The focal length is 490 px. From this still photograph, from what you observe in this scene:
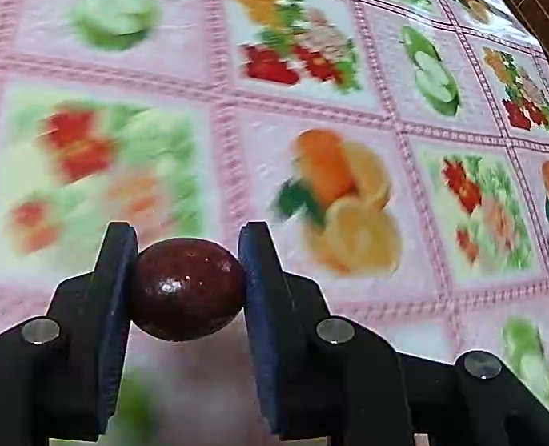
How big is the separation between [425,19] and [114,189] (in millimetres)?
327

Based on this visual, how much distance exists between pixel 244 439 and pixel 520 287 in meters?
0.216

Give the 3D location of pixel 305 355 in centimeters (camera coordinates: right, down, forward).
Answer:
(0.6, 2.2, 8.1)

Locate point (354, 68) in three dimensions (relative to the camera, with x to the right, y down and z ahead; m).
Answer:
(0.057, -0.103, 0.325)

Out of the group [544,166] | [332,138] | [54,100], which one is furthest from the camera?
[544,166]

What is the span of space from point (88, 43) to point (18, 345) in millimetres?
207

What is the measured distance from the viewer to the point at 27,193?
0.188 meters

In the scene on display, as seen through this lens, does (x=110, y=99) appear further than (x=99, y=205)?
Yes

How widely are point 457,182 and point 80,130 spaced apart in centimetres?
24.1

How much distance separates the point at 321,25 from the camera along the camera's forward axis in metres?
0.329

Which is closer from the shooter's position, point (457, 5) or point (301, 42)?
point (301, 42)

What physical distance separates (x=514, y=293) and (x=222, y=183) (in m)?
0.208

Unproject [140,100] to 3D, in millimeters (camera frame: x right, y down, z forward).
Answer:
(-67, -61, 235)

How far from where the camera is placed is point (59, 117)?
8.24 inches

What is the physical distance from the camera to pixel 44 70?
0.215 metres

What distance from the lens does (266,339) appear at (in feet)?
0.279

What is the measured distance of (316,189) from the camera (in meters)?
0.262

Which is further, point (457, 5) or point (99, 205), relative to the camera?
point (457, 5)

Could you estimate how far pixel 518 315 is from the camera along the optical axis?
0.293 meters

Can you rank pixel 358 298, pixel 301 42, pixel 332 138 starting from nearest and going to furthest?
pixel 358 298, pixel 332 138, pixel 301 42

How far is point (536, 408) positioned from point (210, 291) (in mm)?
67

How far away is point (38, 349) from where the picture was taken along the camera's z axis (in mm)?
71

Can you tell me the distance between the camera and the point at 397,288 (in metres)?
0.258
